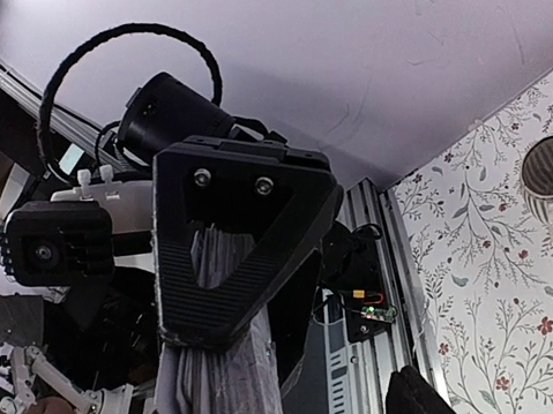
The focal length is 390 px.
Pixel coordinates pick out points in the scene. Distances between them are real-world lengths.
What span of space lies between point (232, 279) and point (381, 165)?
2.163 ft

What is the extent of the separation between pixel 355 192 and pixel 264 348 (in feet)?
2.207

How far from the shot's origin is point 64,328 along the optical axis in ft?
7.714

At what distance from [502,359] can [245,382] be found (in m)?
0.404

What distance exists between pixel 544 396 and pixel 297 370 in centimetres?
31.6

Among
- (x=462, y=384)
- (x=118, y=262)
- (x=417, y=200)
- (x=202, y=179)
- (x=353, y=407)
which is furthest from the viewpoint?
(x=417, y=200)

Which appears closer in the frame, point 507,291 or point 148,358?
point 507,291

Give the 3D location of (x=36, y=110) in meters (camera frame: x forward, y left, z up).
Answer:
(0.625, 0.450, 0.174)

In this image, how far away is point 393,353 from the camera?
0.479 meters

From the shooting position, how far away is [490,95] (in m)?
0.603

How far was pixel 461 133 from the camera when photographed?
2.165ft

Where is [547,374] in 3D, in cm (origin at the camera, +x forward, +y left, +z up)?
(30.9, -27.2, -17.5)

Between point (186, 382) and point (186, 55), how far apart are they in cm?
59.3

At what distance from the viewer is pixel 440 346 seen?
0.432 meters

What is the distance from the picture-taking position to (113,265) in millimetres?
165

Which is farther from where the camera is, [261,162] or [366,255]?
[366,255]

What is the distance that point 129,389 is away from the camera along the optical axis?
0.946 metres

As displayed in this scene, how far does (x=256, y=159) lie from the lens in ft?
0.447

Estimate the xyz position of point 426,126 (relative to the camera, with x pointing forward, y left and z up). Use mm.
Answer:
(655, -267, 142)

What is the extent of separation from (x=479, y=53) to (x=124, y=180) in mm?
605

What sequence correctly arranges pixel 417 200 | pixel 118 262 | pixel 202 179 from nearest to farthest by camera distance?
pixel 202 179
pixel 118 262
pixel 417 200

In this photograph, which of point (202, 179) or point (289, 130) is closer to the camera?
point (202, 179)

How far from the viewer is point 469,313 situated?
0.427 meters
